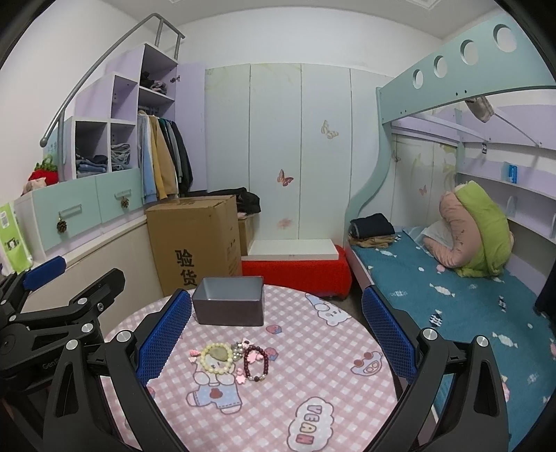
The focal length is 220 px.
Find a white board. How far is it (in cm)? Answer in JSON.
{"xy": [275, 118], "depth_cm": 150.1}
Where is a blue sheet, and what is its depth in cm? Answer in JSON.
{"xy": [419, 276], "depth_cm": 102.4}
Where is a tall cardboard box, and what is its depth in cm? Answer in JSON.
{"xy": [194, 234], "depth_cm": 103.3}
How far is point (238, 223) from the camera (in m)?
1.425
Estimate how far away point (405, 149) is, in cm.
146.3
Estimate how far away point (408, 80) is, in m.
0.855
